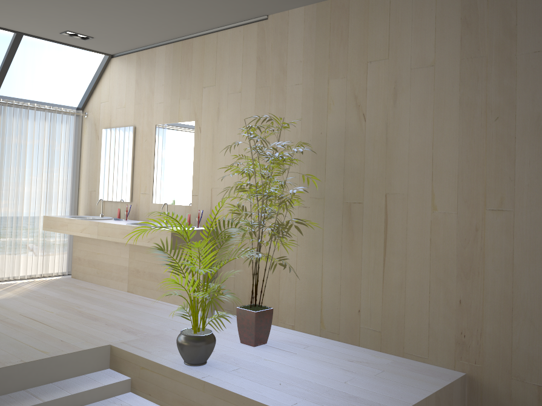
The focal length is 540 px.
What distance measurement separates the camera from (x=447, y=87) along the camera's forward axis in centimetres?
369

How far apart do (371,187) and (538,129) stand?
1.22m

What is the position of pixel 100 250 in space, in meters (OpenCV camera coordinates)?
(-1.98, 0.55, 6.28)

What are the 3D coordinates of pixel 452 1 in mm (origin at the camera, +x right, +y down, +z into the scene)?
(1264, -1402, 3659)

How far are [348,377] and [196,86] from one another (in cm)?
327

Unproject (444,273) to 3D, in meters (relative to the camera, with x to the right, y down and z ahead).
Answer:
(1.19, 0.48, 3.70)

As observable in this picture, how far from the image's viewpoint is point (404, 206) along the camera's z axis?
3902mm

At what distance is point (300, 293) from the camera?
4.52 metres

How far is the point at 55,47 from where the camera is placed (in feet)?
52.1

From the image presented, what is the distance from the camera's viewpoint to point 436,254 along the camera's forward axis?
3.74m

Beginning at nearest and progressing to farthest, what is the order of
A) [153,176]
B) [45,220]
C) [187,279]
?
[187,279], [153,176], [45,220]

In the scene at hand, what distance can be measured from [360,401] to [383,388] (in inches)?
10.7

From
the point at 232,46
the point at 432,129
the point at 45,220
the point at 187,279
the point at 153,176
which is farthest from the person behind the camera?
the point at 45,220

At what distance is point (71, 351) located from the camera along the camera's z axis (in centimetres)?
375

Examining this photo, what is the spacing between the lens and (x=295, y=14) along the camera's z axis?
4572 millimetres

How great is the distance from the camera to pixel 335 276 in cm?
429

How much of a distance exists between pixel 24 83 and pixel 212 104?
12450 millimetres

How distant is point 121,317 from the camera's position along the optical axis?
15.7 feet

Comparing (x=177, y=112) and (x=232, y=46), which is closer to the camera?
(x=232, y=46)

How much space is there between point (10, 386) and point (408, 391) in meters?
2.44

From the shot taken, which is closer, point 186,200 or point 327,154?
point 327,154

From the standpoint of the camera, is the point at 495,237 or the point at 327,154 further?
the point at 327,154

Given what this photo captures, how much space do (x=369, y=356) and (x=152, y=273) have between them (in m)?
2.60
